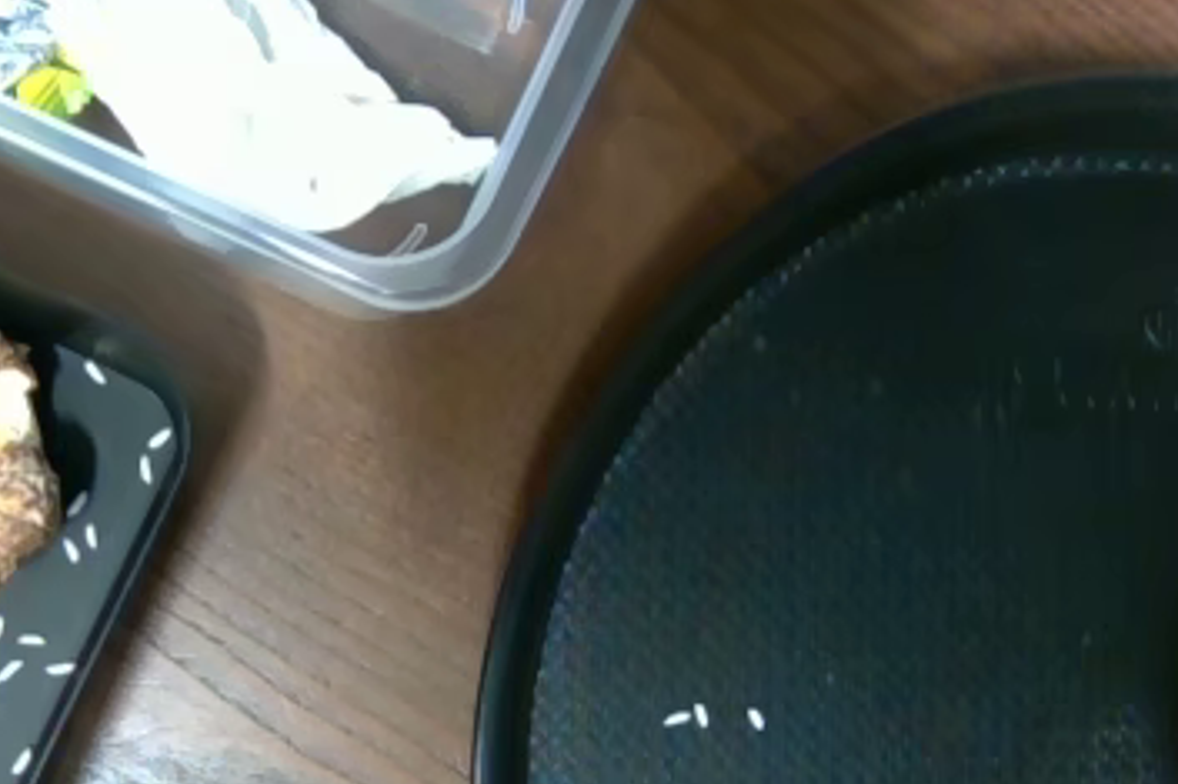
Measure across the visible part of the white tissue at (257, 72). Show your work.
Actual span: about 5.1 cm
Endpoints: (174, 175), (311, 7)
Span in pixels = sqrt((311 - 174)^2 + (175 - 7)^2) = 217 px
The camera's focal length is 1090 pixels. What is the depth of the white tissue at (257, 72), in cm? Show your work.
Distance = focal length * actual span / span in pixels = 1090 * 5.1 / 217 = 25.6 cm
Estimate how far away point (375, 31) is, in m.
0.269
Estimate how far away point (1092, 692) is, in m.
0.293
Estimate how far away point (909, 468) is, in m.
0.286
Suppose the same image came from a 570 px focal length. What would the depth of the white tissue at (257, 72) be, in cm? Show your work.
Distance = focal length * actual span / span in pixels = 570 * 5.1 / 217 = 13.4 cm
